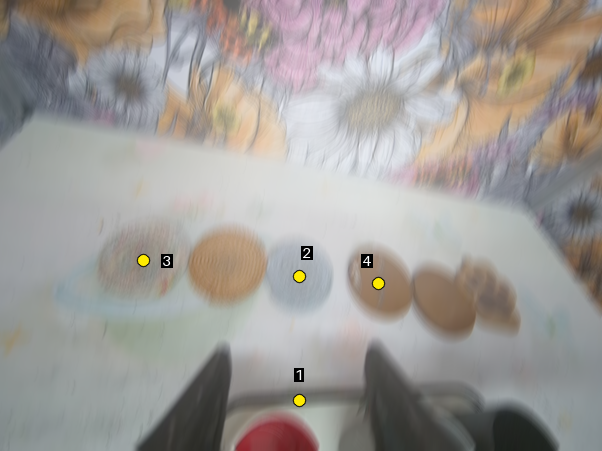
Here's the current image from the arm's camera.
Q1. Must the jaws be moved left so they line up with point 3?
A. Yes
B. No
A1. A

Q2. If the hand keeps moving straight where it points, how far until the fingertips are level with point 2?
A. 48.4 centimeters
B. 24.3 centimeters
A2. B

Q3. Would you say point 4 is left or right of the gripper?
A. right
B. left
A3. A

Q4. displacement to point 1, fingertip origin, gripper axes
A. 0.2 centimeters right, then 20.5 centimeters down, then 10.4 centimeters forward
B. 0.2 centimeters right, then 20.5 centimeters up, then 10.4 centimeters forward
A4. A

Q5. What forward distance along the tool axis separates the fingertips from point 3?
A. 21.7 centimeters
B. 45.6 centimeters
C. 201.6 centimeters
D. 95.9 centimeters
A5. A

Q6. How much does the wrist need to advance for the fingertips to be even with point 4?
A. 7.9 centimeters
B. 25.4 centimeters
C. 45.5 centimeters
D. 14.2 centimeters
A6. B

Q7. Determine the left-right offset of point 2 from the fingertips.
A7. 0.4 centimeters right

